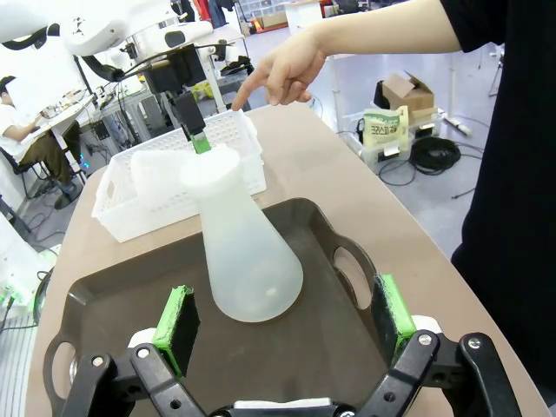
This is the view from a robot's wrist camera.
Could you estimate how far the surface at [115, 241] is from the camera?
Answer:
It's roughly 0.488 m from the lens.
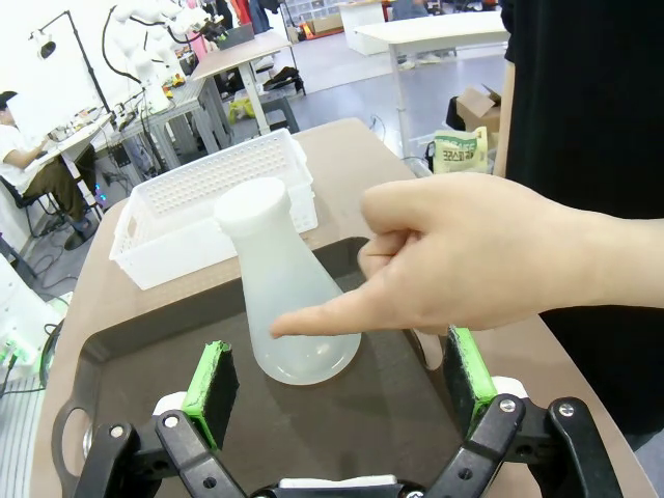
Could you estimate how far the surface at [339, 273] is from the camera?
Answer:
It's roughly 0.416 m from the lens.
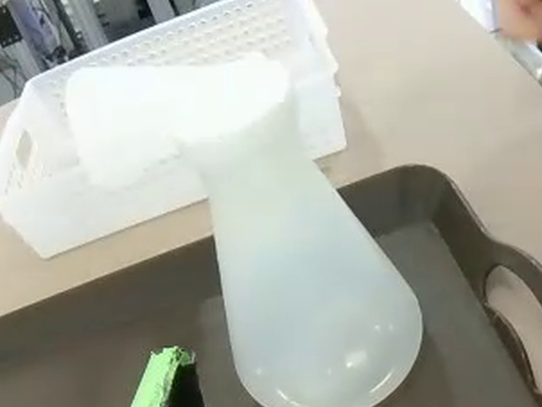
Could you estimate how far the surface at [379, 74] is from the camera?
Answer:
It's roughly 0.563 m from the lens.
